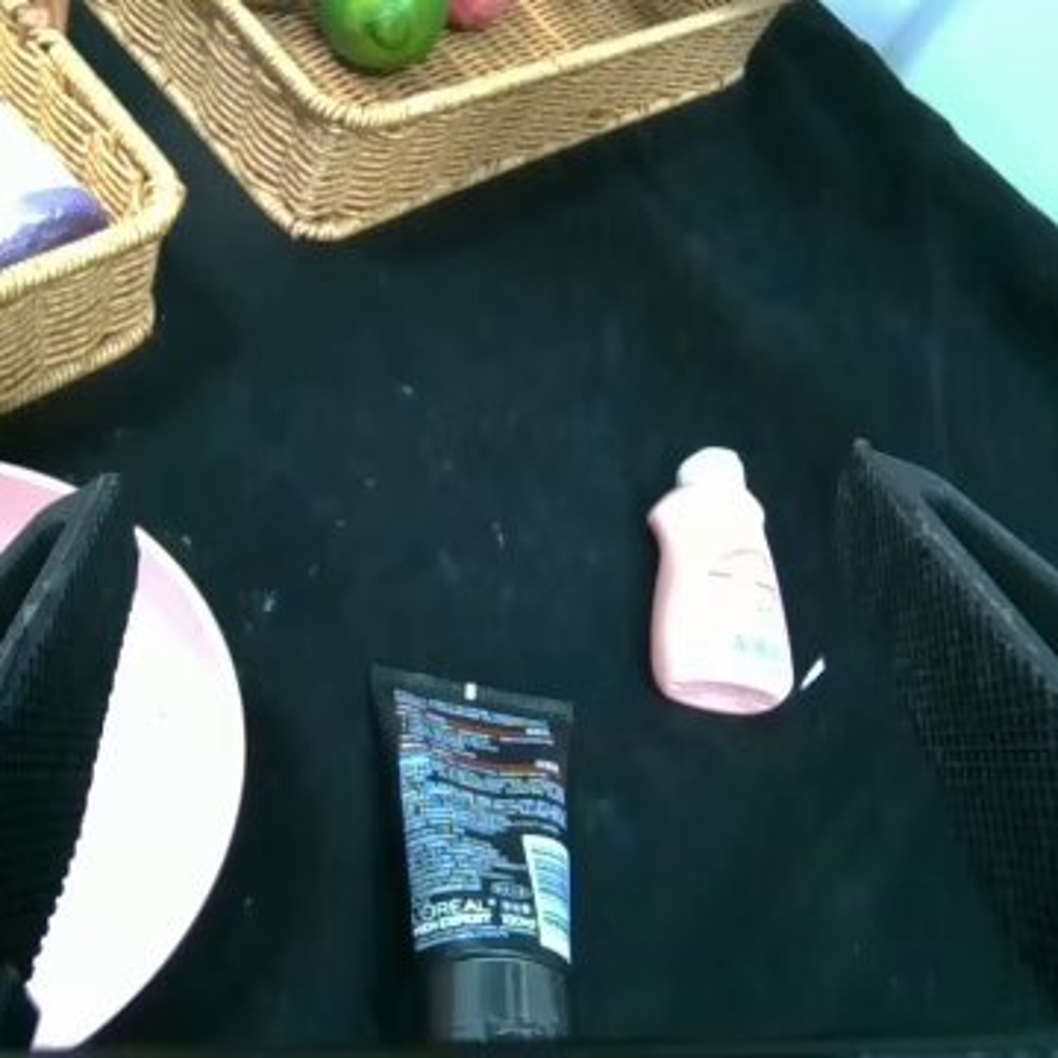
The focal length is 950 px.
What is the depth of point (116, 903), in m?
0.25
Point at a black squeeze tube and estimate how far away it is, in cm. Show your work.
Pixel: (474, 739)
Edge pixels: (408, 855), (569, 856)
Span in the image = √((569 - 408)² + (856 - 855)²) = 161 px
Actual span ≈ 5.1 cm
Distance from the camera = focal length × actual span / span in the image = 950 × 5.1 / 161 = 30.1 cm
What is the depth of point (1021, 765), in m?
0.09
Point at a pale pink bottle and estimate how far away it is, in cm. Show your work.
Pixel: (724, 645)
Edge pixels: (660, 581), (778, 579)
Span in the image = √((778 - 660)² + (581 - 579)²) = 118 px
Actual span ≈ 4.8 cm
Distance from the camera = focal length × actual span / span in the image = 950 × 4.8 / 118 = 38.6 cm
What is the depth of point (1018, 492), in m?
0.50
